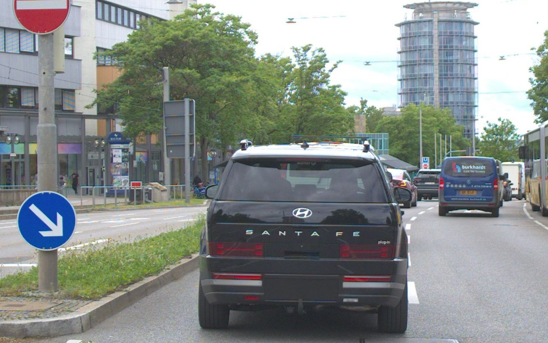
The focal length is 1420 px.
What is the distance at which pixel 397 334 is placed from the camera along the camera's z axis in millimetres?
12388

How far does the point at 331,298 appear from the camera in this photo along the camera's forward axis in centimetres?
1168

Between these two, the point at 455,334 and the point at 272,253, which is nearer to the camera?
the point at 272,253

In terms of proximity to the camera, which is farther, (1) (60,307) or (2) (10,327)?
(1) (60,307)

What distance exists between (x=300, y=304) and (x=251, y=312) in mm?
416

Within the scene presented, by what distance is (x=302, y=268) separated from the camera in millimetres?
11457

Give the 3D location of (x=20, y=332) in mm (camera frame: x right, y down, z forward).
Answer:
(-2142, 1357, 12042)

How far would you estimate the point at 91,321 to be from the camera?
1268 cm

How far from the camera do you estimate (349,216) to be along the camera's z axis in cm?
1155

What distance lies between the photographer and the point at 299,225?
38.0ft

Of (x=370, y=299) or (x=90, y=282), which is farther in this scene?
(x=90, y=282)

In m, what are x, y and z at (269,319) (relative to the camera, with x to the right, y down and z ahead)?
(-0.04, 1.29, 12.47)

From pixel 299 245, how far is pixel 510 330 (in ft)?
9.71

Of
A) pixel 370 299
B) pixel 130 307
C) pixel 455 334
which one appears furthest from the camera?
pixel 130 307

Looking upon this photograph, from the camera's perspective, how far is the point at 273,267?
11643mm

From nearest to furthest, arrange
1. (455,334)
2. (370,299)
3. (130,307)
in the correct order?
1. (370,299)
2. (455,334)
3. (130,307)

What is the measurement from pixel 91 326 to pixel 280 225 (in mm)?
2176

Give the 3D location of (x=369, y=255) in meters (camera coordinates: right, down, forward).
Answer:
(0.78, 0.68, 11.66)

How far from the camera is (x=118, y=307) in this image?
13884 millimetres

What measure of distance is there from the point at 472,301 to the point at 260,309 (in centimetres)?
546

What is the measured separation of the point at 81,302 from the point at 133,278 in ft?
4.93

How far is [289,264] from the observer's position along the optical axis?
11612mm

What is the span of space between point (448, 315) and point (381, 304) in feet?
11.0
